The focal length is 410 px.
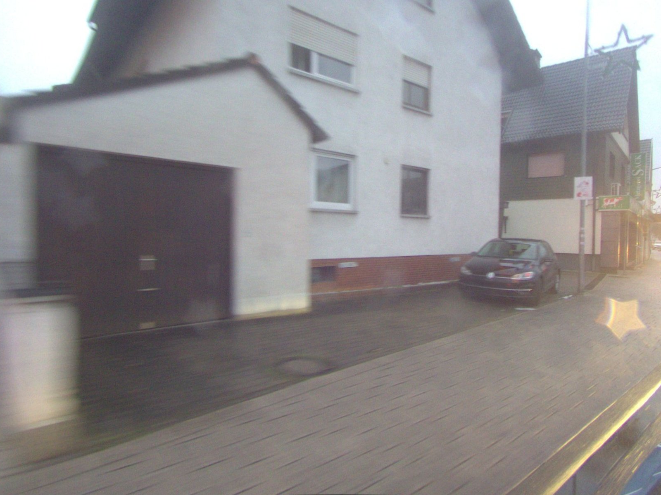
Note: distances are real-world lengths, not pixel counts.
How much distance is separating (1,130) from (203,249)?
2.66m

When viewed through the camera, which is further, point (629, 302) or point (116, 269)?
point (629, 302)

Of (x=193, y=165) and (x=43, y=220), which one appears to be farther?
(x=193, y=165)

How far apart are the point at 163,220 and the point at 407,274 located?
6921 millimetres

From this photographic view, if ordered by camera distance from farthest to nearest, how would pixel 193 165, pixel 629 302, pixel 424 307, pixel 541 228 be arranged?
pixel 541 228
pixel 629 302
pixel 424 307
pixel 193 165

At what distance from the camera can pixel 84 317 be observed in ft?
16.9

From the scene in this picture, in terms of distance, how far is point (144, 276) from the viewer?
5647 millimetres

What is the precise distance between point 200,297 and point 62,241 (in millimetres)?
1875

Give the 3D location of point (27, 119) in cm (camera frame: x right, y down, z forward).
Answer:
(-337, -137, 465)

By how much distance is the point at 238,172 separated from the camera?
6369mm

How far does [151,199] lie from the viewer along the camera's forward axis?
5.66 meters

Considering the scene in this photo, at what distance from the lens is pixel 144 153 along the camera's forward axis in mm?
5481

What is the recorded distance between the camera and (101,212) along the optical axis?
5.29 metres

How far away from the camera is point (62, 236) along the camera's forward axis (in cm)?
505

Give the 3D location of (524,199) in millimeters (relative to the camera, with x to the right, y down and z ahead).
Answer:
(10023, -2381, 20900)

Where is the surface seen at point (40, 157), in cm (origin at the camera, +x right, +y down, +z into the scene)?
(-336, -101, 484)

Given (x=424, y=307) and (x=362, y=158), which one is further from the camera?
(x=362, y=158)

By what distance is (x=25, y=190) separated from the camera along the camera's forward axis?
15.4 ft

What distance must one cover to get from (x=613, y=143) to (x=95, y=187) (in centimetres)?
2209

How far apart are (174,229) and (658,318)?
9003 millimetres

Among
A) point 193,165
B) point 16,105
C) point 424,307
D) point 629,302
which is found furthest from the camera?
point 629,302

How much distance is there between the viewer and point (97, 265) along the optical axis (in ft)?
17.4

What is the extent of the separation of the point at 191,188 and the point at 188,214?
37 cm
